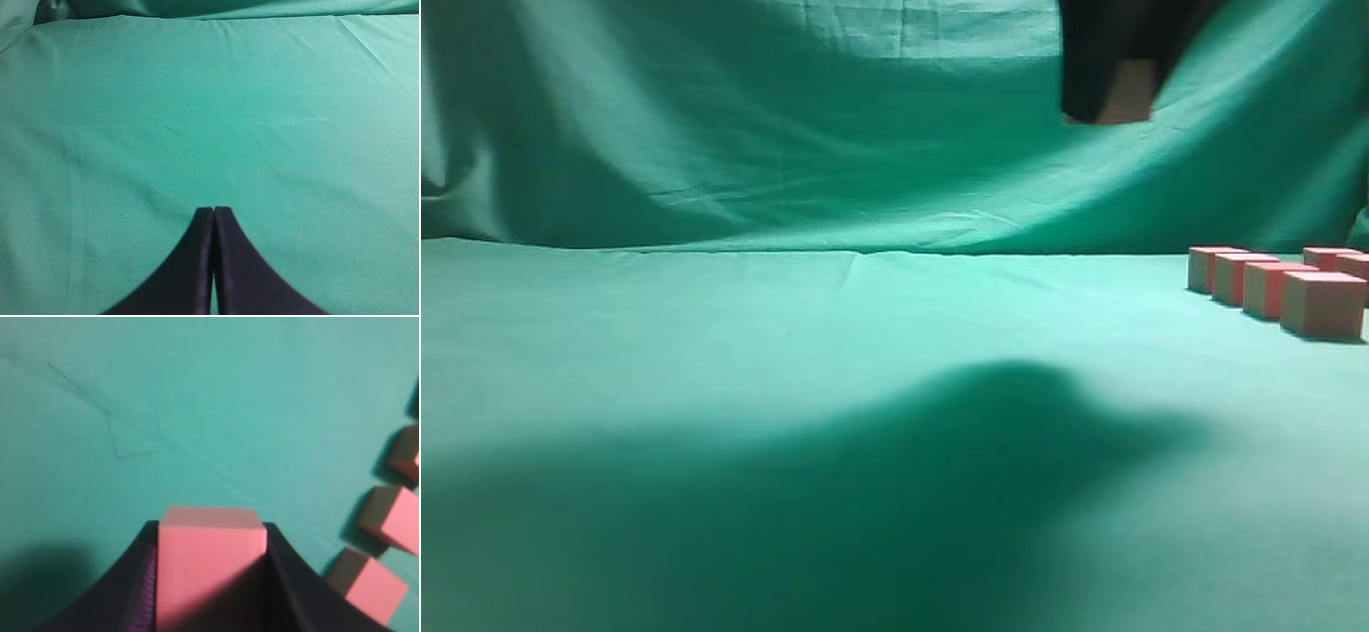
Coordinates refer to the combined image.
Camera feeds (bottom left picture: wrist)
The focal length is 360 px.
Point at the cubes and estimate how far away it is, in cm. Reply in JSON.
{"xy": [401, 518], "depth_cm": 22.1}
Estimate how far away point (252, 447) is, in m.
0.243
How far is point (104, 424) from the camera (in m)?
0.228
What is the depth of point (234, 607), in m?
0.099
